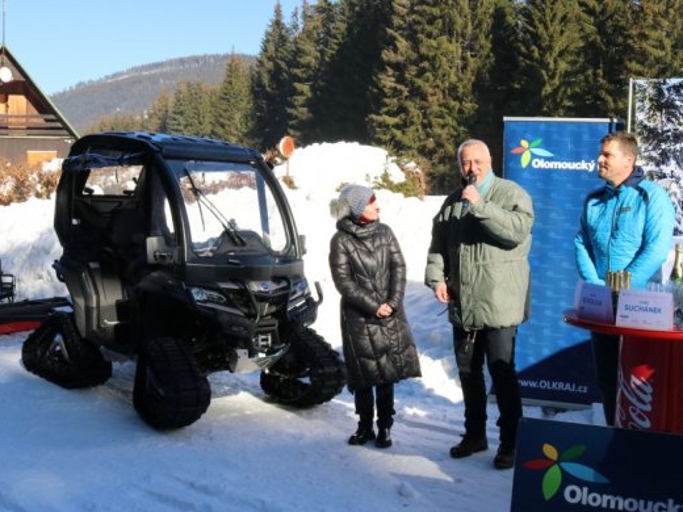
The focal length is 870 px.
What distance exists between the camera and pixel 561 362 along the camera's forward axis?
782 cm

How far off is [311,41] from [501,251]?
218ft

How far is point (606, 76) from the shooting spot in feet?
127

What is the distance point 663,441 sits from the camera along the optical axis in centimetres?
386

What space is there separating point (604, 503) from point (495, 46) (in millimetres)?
46988

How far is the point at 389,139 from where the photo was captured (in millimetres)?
48996

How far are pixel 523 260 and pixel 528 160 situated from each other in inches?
98.7

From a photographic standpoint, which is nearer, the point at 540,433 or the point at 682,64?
the point at 540,433

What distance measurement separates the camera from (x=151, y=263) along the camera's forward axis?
21.9ft

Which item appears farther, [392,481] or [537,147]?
[537,147]

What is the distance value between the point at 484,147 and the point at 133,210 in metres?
3.15

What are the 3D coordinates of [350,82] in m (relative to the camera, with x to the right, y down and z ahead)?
(0.60, -12.02, 59.80)

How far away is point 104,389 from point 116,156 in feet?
6.72

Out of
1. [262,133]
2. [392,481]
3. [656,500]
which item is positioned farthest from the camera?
[262,133]

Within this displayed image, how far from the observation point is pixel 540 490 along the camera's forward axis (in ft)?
13.4

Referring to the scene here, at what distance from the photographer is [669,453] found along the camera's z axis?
3837 mm

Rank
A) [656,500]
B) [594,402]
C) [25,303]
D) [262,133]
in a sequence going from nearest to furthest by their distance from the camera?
[656,500] < [594,402] < [25,303] < [262,133]

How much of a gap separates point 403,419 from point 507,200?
232cm

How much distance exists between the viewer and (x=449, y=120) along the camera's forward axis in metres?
47.1

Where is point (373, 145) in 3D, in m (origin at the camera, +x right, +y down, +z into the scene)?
(1.93, -6.62, 51.66)

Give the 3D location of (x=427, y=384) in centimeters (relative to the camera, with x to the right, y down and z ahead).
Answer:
(87, 129, 876)

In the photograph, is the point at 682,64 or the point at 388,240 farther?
the point at 682,64

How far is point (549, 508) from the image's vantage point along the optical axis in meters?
4.07
